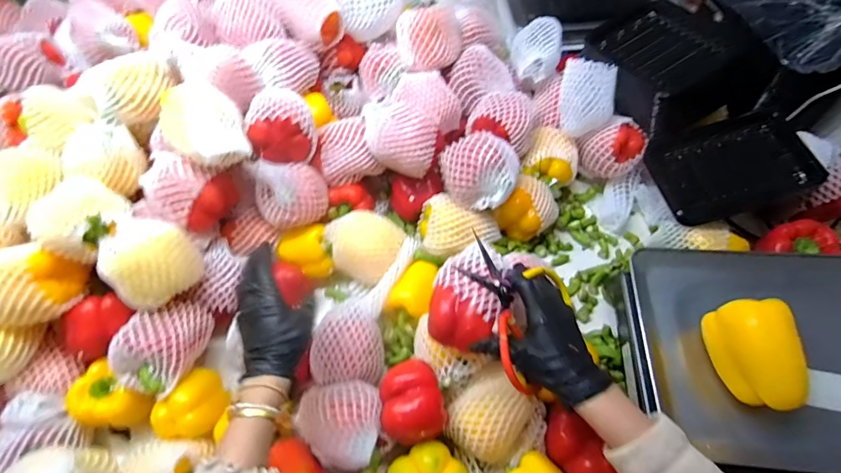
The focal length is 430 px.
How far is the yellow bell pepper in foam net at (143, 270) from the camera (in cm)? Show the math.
Opposite edges: (96, 264), (204, 264)
Physical span ≈ 13.3 cm
Apparent span = 204 − 96 = 108 px
Distance = focal length × physical span / apparent span = 430 × 13.3 / 108 = 53.0 cm
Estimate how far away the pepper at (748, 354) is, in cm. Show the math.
Opposite edges: (775, 298), (775, 410)
Physical span ≈ 11.4 cm
Apparent span = 410 − 298 = 112 px
Distance = focal length × physical span / apparent span = 430 × 11.4 / 112 = 43.8 cm
